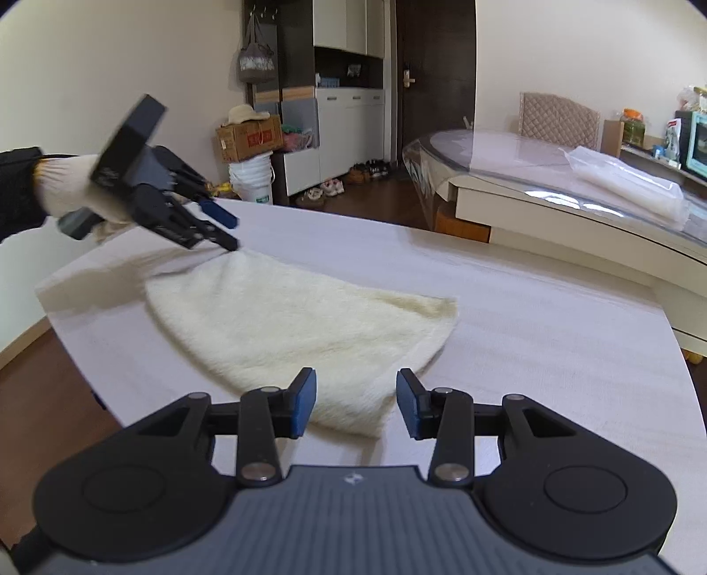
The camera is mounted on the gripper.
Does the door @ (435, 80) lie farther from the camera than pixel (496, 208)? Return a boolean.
True
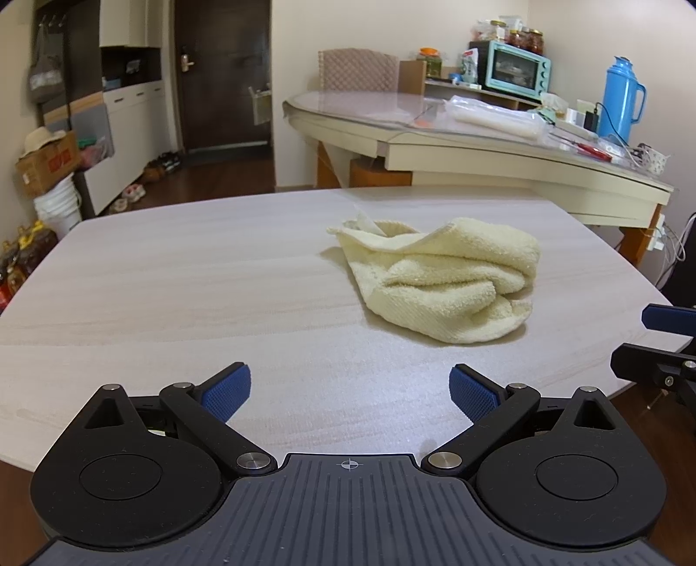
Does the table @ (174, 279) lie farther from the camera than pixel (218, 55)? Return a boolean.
False
